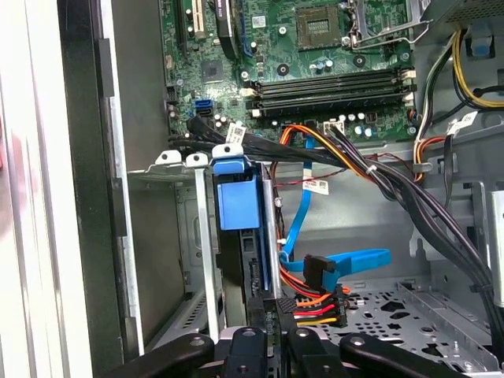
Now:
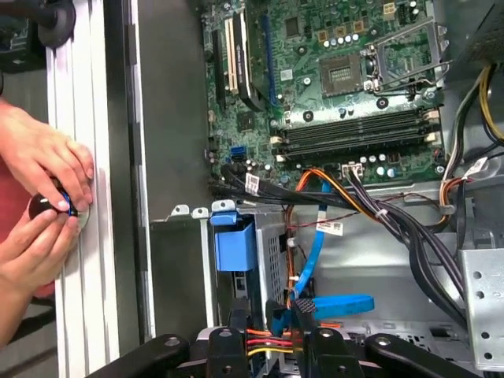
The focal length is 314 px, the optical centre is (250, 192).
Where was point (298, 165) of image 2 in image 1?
[274, 122]
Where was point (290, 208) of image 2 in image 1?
[275, 165]
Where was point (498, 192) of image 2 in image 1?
[498, 141]
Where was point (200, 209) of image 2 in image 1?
[196, 156]
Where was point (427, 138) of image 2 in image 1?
[405, 98]
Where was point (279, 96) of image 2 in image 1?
[253, 44]
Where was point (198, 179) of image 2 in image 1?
[160, 133]
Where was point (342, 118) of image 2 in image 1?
[319, 74]
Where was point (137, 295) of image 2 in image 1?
[114, 267]
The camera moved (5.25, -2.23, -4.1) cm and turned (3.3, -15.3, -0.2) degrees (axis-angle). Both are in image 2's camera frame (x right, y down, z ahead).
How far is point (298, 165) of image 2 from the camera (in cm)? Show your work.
Match in image 1: (274, 122)
Lens distortion: small
Without the rotation = (274, 122) rotated by (-3.3, 15.3, 0.2) degrees = (362, 138)
Disparity in x = 362 − 298 = 64 px
Pixels from centre = 362 − 250 = 112 px
Depth = (focal length × move right − pixels from centre × move ahead) / disparity = (314 × 5.25 − 112 × (-4.1)) / 64 = (1648.5 − (-459.2)) / 64 = 2107.7 / 64 = 32.9 cm
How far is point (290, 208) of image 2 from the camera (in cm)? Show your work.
Match in image 1: (275, 165)
Lens distortion: small
Without the rotation = (275, 165) rotated by (-3.3, 15.3, 0.2) degrees = (363, 182)
Disparity in x = 363 − 290 = 73 px
Pixels from centre = 363 − 250 = 113 px
Depth = (focal length × move right − pixels from centre × move ahead) / disparity = (314 × 5.25 − 113 × (-4.1)) / 73 = (1648.5 − (-463.3)) / 73 = 2111.8 / 73 = 28.9 cm
